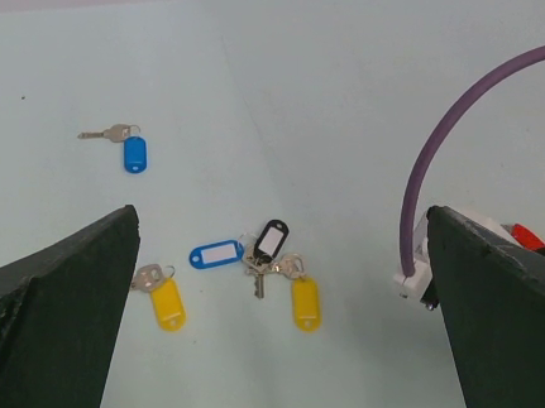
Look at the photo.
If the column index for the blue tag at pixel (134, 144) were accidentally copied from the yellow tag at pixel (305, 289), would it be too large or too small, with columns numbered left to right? too large
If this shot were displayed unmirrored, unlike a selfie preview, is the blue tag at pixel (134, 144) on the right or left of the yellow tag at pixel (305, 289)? left
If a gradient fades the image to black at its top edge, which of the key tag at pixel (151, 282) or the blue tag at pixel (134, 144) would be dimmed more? the blue tag
